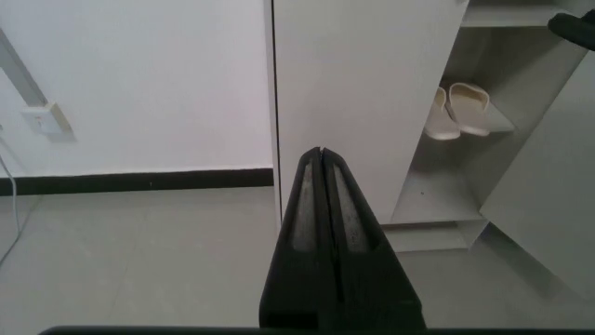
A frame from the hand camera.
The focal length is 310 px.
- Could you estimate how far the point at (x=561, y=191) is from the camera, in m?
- Roughly 0.633 meters.
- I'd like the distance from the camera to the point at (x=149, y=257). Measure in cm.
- The depth is 89.3 centimeters.
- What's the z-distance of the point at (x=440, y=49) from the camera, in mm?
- Around 470 millimeters.
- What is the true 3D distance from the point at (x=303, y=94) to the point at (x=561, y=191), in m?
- It's about 0.581 meters.
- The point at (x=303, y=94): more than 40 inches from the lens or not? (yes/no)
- No.
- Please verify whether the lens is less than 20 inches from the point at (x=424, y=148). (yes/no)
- No.
